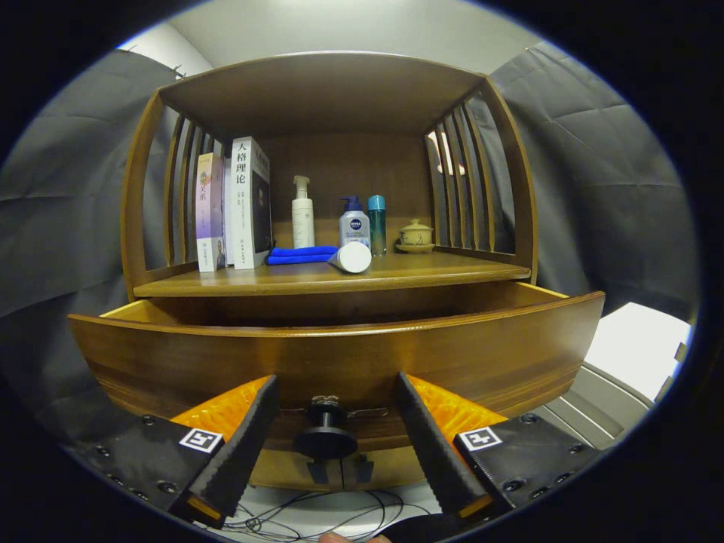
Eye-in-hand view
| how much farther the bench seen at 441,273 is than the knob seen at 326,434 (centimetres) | 18.4 |
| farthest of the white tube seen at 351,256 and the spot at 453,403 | white tube seen at 351,256 |
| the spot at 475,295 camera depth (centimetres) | 36.5 |
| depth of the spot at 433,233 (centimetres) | 60.0 |
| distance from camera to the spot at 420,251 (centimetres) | 52.3 |
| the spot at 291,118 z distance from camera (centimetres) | 43.5 |
